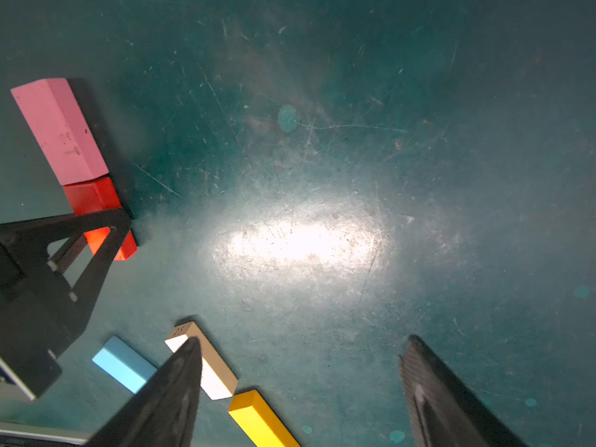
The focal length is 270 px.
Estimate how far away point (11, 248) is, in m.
0.128
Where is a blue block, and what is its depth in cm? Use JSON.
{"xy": [118, 360], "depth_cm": 26.2}
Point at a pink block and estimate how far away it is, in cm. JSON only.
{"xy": [45, 100], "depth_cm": 16.8}
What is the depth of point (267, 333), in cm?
23.4
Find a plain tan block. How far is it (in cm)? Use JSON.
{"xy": [218, 378], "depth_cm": 24.7}
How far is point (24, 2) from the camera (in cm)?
16.7
